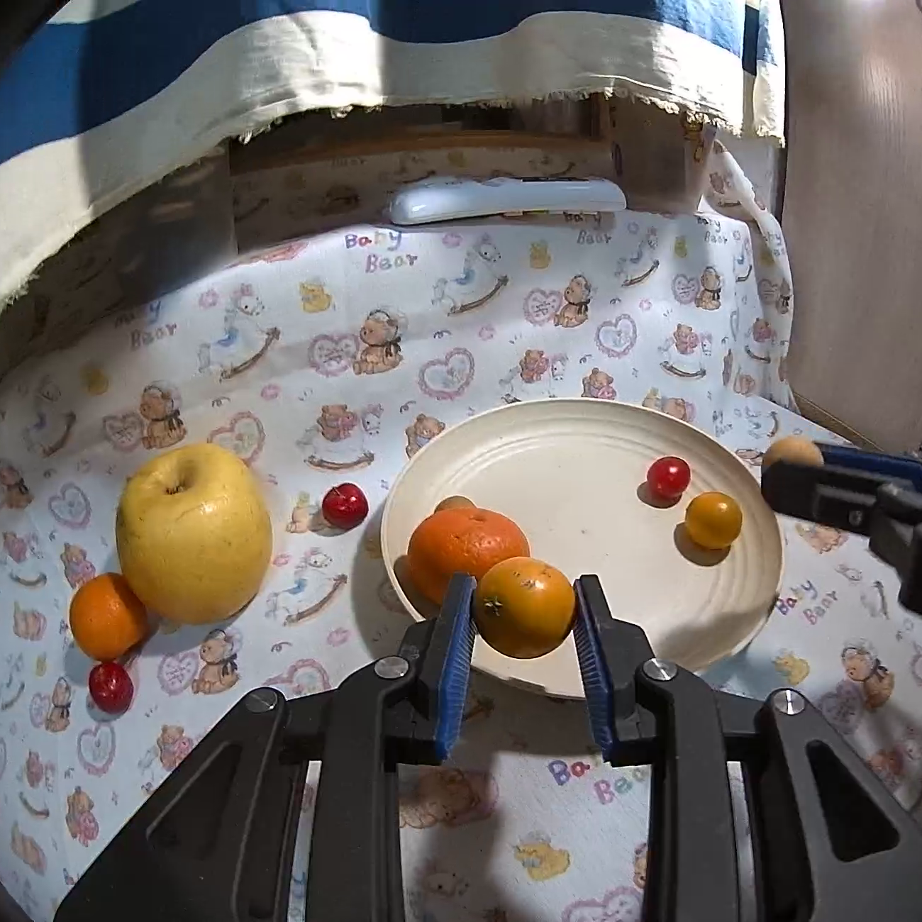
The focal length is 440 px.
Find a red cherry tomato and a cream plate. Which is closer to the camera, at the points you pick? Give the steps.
Red cherry tomato: pixel (668, 478), depth ≈ 22.8 cm
Cream plate: pixel (591, 454), depth ≈ 26.4 cm
Depths: 22.8 < 26.4
Closer to the camera: red cherry tomato
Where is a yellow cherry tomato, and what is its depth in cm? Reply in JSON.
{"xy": [713, 520], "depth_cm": 19.6}
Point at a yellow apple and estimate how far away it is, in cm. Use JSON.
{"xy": [191, 531], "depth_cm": 14.4}
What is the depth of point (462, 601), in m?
0.102
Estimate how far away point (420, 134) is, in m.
0.278
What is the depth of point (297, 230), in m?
0.228
